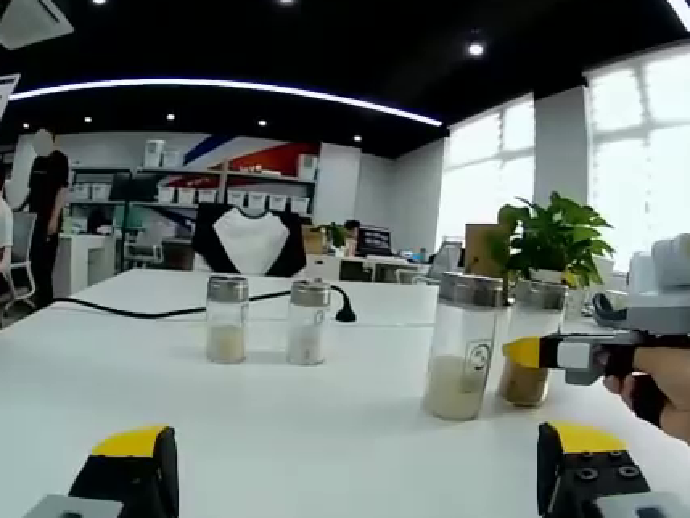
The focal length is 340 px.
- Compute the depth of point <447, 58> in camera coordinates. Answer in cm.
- 286.0 centimeters
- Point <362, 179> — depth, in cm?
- 566.1 centimeters
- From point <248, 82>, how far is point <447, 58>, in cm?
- 212.7 centimeters
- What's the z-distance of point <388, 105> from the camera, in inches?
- 149.9 inches
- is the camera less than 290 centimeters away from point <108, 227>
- no
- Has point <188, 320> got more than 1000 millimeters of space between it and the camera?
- no
